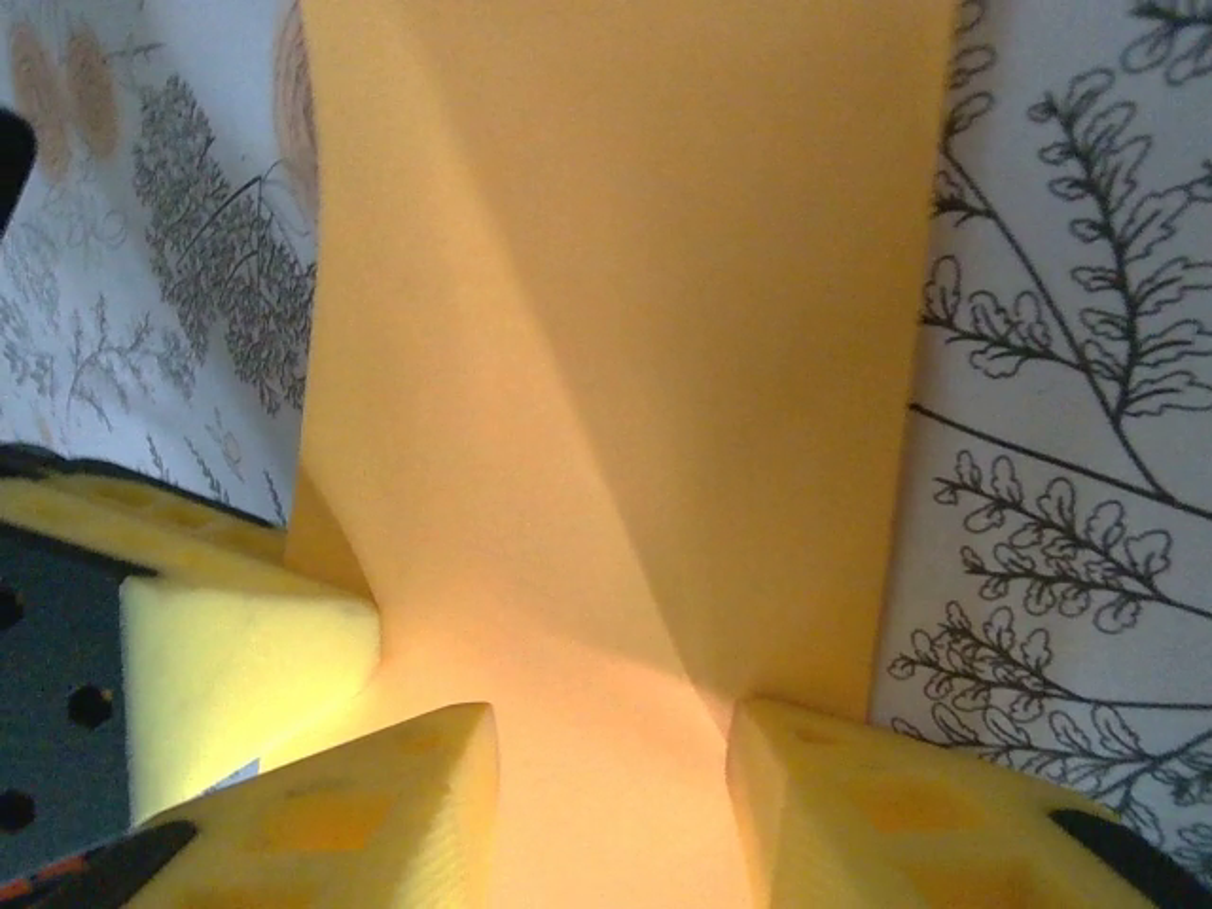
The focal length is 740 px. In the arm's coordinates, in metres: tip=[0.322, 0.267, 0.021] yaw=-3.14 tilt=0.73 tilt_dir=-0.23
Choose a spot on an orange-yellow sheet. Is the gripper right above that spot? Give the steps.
Orange-yellow sheet: at (625, 228)
Going straight down, the gripper lands at: (653, 710)
Gap right in the image ≈ -0.005 m
Gap up in the image ≈ 0.061 m
Image right, in the arm's axes = (cos(yaw), sin(yaw)) = (cos(-3.14), sin(-3.14)) = (-1.000, -0.002)
Image up, in the arm's axes = (-sin(yaw), cos(yaw)) = (0.002, -1.000)
Move = gap right * image right + gap up * image up = -0.005 * (-1.000, -0.002) + 0.061 * (0.002, -1.000) = (0.005, -0.061) m
Goal = tip + move = (0.322, 0.267) + (0.005, -0.061) = (0.327, 0.206) m
Distance to move = sqrt(0.005^2 + (-0.061)^2) = 0.061 m
Lined up (within 0.02 m)? 0.061 >= 0.02, so no
